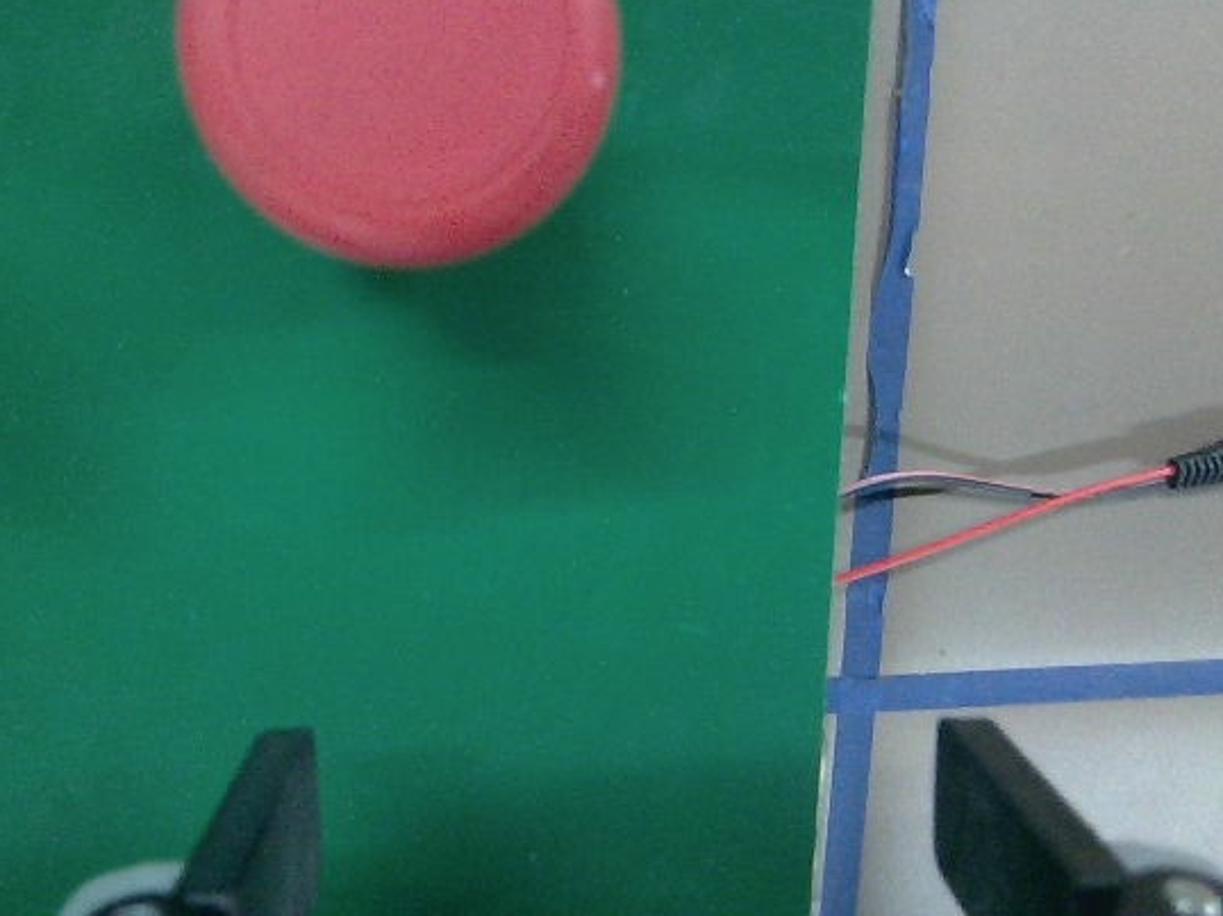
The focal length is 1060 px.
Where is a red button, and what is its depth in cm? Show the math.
Position in the image: (396, 7)
Edges: (178, 45), (619, 45)
Apparent size = 619 - 178 = 441 px
True size ~ 5.1 cm
Distance from the camera = focal length * true size / apparent size = 1060 * 5.1 / 441 = 12.3 cm
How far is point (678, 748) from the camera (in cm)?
18.4
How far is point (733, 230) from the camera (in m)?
0.170
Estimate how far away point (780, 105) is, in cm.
16.8
